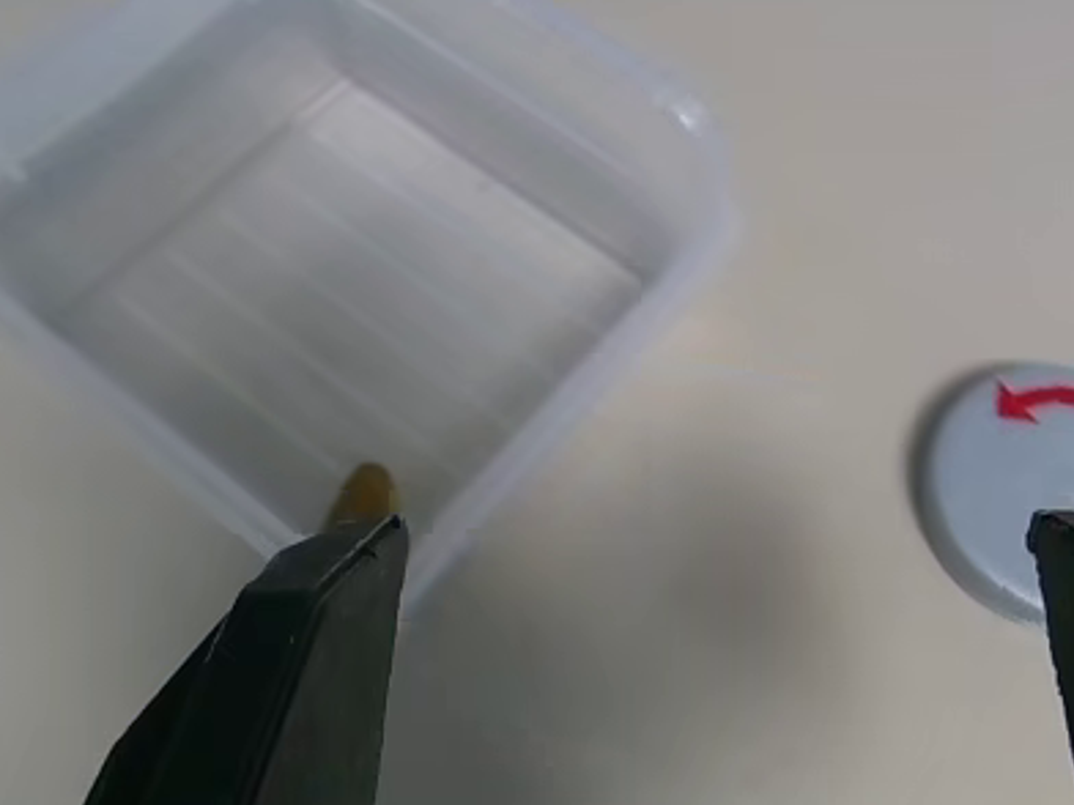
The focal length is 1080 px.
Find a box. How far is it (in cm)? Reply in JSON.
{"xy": [321, 245], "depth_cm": 21.7}
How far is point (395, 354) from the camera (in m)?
0.208
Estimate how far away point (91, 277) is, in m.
0.206
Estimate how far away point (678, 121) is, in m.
0.213
